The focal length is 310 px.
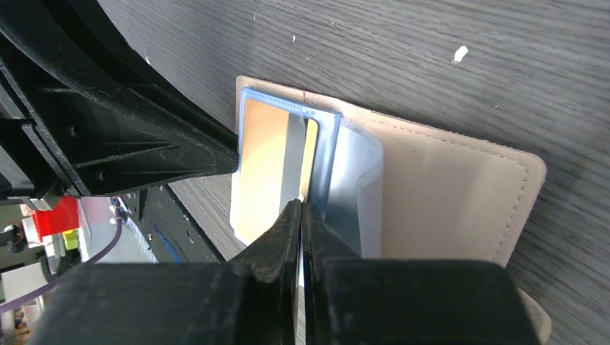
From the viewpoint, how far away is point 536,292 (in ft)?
0.320

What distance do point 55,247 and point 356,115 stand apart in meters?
1.382

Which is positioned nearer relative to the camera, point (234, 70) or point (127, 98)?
point (127, 98)

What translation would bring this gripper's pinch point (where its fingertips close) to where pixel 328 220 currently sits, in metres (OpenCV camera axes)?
(0.013, 0.005, -0.005)

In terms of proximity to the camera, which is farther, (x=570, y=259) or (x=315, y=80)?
(x=315, y=80)

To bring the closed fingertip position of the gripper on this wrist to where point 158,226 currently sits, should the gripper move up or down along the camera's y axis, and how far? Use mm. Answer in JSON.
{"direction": "down", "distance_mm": 41}

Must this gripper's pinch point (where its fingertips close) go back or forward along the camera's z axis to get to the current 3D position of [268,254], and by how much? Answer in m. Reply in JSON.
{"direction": "back", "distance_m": 0.067}

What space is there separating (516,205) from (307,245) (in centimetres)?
6.6

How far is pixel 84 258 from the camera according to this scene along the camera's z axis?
2.532ft

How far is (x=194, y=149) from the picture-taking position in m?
0.166

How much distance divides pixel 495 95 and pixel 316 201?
0.272 feet

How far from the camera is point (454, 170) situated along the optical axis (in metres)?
0.106

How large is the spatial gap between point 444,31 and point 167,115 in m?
0.128

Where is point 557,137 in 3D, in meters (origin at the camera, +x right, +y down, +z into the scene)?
(0.071, -0.010, 0.087)

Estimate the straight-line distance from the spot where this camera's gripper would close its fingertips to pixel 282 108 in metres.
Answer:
0.049

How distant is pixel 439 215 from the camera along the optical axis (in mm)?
113

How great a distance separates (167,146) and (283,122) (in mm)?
63

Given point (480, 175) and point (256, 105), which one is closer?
point (480, 175)

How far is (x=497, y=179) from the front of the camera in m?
0.097

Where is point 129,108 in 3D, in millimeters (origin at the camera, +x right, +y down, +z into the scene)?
(-81, -30, 141)

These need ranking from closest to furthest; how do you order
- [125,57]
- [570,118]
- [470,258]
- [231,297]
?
1. [231,297]
2. [570,118]
3. [470,258]
4. [125,57]

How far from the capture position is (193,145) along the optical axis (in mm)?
164

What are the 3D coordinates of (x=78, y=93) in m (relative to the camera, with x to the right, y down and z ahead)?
(-0.095, -0.033, 0.128)

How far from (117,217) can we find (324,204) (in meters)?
0.411

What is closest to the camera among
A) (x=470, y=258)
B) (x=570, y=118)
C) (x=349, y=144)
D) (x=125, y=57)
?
(x=570, y=118)

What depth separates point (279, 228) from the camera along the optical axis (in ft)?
0.344

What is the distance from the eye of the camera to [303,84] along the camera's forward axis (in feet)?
0.501
